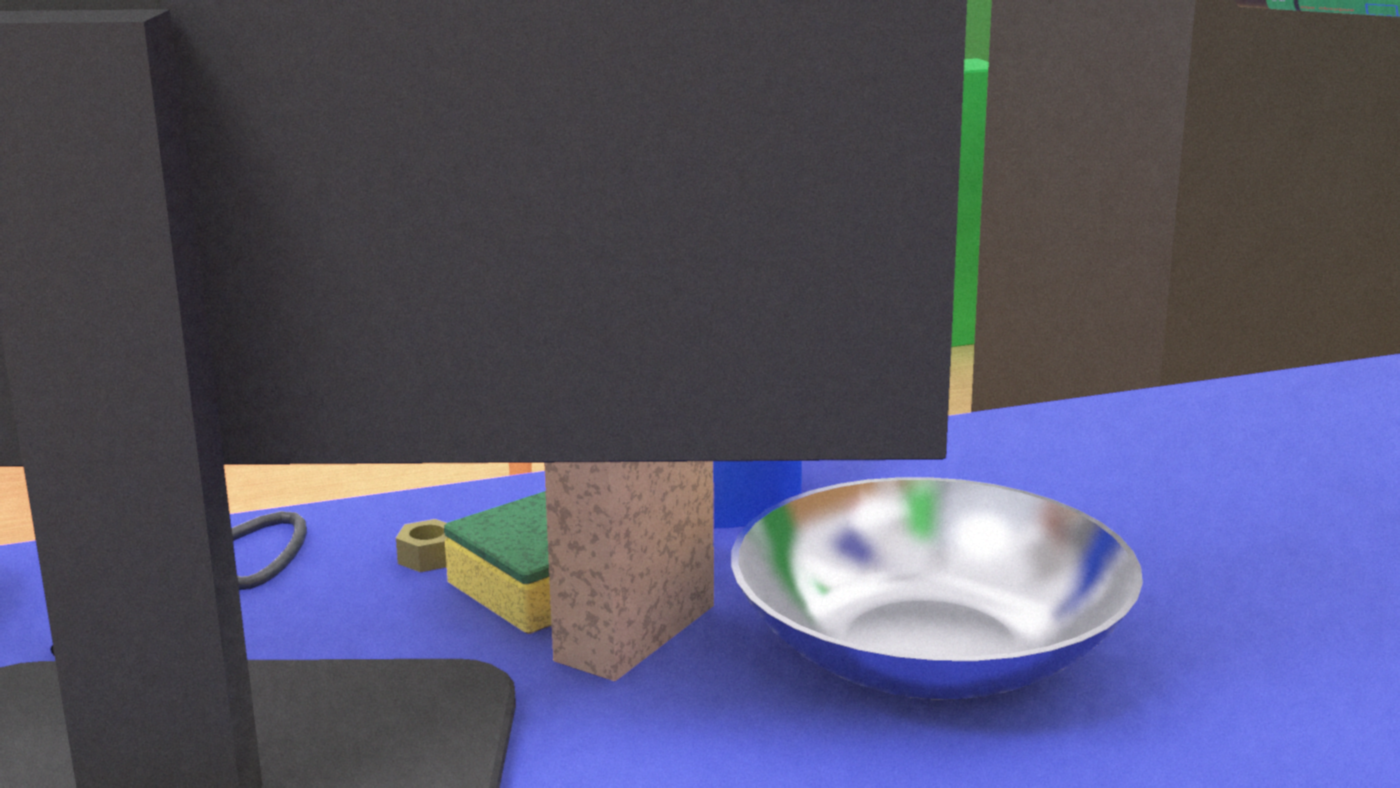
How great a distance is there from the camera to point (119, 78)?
48.4cm

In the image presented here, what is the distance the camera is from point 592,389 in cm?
54.5

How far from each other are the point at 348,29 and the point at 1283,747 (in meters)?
0.42

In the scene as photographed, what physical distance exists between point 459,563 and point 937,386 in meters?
0.28

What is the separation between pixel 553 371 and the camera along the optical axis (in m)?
0.54

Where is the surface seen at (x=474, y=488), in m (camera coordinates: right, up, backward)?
(-0.115, -0.048, -0.861)

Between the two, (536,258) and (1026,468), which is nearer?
(536,258)

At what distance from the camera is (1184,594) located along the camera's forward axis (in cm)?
74.6

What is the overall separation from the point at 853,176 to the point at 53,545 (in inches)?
10.95

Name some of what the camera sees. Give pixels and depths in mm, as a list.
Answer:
- box [626, 558]: 669 mm

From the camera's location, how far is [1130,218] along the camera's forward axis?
2.27m

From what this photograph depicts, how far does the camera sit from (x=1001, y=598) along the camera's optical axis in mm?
730

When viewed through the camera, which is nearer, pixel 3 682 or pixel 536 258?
pixel 536 258

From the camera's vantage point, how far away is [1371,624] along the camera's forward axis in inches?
28.29

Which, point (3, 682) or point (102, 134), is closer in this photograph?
point (102, 134)

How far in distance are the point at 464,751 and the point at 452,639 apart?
0.10 m

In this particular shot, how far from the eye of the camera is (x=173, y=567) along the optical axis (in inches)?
21.22

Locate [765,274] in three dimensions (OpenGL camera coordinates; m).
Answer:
(0.021, 0.038, -0.531)
